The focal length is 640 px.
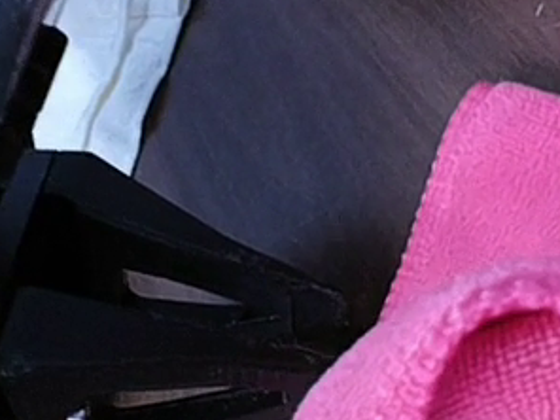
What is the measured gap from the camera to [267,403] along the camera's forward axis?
0.149m

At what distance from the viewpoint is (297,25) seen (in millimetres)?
207

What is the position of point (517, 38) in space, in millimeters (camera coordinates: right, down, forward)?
(57, -41, 143)

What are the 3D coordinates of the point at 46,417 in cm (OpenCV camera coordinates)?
(-4.8, 4.2, 12.2)

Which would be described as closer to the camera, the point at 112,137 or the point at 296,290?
the point at 296,290

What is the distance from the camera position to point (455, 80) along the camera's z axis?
0.155 meters

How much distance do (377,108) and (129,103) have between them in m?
0.138

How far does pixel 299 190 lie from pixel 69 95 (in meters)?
0.174

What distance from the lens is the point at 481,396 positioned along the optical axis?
8.8cm

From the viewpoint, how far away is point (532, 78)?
13.8cm

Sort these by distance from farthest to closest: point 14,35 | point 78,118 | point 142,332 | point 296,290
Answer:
point 78,118
point 296,290
point 142,332
point 14,35

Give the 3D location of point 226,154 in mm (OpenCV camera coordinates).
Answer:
(-19, -19, 223)

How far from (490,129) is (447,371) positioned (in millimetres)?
65

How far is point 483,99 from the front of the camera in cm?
13.7

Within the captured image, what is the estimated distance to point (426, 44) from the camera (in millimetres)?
164

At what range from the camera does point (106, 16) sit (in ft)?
0.968

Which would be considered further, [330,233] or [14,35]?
[330,233]

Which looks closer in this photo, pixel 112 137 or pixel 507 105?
pixel 507 105

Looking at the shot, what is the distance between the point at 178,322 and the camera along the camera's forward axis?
131mm

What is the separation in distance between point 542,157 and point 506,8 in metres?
0.045

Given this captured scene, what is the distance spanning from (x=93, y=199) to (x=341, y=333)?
0.233 ft

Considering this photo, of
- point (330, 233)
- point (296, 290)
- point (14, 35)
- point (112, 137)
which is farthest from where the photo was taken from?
point (112, 137)

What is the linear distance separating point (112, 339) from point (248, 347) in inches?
1.15
